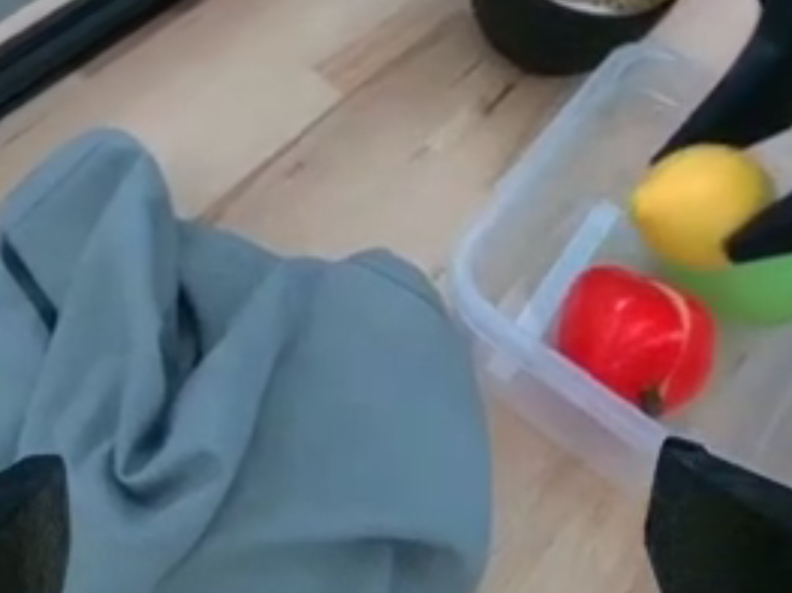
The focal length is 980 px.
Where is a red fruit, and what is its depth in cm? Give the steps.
Position in the image: (633, 335)
Endpoints: (563, 297), (709, 375)
Span in the image = √((709 − 563)² + (375 − 297)²) = 166 px
Physical span ≈ 6.3 cm
Distance from the camera = focal length × physical span / span in the image = 980 × 6.3 / 166 = 37.2 cm
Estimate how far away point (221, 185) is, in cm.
43.4
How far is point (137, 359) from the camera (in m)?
0.306
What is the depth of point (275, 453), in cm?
32.9
